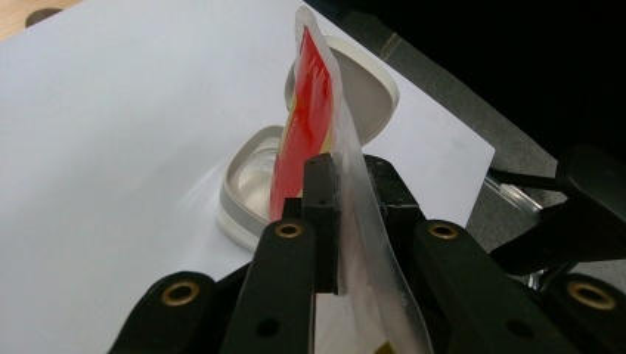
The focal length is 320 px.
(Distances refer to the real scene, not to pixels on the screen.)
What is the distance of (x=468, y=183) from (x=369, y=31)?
1087 millimetres

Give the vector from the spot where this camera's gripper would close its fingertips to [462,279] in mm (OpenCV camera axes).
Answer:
(18, 17, -51)

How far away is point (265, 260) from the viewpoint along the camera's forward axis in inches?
2.61

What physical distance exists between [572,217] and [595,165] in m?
0.076

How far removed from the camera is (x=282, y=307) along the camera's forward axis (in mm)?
55

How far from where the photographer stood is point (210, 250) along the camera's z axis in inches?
11.50

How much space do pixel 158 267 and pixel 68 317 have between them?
0.070 metres

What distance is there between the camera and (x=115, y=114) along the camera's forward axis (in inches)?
12.29

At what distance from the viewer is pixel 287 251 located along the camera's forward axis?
0.226 ft

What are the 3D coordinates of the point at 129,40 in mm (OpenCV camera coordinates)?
(-200, -149, 345)

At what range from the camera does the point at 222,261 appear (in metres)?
0.291

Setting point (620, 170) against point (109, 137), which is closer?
point (109, 137)

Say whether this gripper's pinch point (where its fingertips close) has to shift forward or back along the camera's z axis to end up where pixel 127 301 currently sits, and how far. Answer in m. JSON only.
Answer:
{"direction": "forward", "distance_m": 0.147}

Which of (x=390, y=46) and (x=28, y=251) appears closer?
(x=28, y=251)

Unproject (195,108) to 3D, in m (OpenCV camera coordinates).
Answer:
(-0.125, -0.073, 0.340)

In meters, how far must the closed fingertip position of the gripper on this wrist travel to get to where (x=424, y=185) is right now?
0.304

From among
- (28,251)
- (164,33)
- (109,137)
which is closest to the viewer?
(28,251)

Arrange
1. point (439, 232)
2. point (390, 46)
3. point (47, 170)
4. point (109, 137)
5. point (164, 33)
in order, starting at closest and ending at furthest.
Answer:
point (439, 232) < point (47, 170) < point (109, 137) < point (164, 33) < point (390, 46)

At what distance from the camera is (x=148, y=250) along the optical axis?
0.277 m

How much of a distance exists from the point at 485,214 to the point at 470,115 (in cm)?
41.3

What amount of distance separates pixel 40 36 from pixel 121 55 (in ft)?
0.240

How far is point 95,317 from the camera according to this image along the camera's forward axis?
0.816 feet

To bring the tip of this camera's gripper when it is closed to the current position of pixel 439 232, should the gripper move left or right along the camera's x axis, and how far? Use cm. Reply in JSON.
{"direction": "right", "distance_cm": 2.0}

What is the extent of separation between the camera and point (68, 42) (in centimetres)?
32.5

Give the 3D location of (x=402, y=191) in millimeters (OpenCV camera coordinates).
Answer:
(25, 4, 89)

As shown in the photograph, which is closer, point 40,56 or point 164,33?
point 40,56

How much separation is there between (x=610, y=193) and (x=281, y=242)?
0.432m
